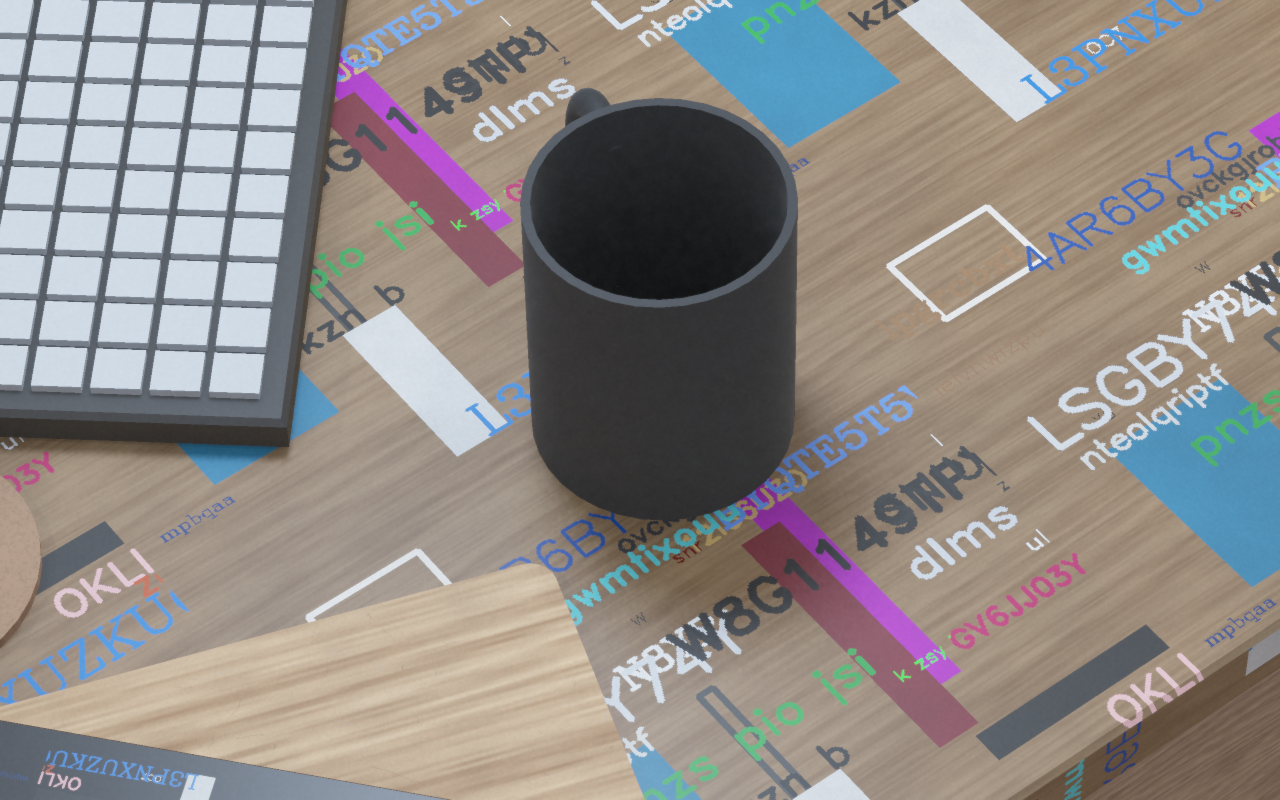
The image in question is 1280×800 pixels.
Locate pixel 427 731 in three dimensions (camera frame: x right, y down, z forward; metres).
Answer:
(-0.065, 0.101, 1.497)

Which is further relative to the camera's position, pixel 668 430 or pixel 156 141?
pixel 156 141

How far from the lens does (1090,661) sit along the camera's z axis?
4.963ft

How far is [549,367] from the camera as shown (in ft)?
4.983

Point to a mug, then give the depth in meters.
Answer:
(666, 366), 1.490 meters

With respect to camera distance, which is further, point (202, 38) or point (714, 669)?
point (202, 38)

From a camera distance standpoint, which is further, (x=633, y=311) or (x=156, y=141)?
(x=156, y=141)

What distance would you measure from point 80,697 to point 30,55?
260 millimetres

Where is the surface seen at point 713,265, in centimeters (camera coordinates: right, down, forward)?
(2.3, -4.3, 157.3)

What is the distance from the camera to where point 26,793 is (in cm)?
143.8

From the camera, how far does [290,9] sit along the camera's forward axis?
1667mm

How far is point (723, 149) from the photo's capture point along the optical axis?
1527 mm

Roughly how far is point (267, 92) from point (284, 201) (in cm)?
4.9

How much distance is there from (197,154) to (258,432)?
0.114 metres

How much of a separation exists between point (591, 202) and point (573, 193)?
12 millimetres

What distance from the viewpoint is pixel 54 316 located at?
1.584 m

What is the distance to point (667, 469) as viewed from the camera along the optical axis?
60.21 inches

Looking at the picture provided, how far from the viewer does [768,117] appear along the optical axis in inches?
65.18
